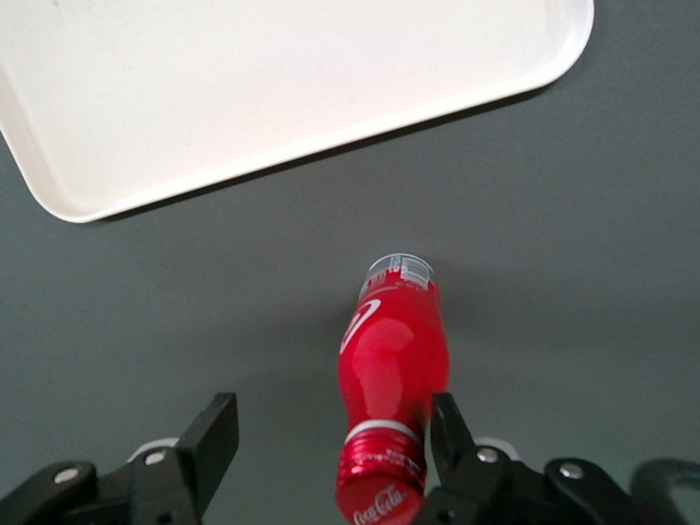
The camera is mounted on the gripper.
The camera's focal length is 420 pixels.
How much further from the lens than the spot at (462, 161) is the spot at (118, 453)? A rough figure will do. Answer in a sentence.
The depth offset of the spot at (118, 453) relative to the spot at (462, 161) is 0.11 metres.
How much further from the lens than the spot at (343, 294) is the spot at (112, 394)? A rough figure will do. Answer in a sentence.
The depth offset of the spot at (112, 394) relative to the spot at (343, 294) is 0.05 metres.
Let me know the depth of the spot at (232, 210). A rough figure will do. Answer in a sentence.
The camera's distance to the spot at (232, 210) comes out to 0.30 metres.
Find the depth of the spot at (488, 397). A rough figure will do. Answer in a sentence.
The spot at (488, 397) appears at a camera distance of 0.31 metres.
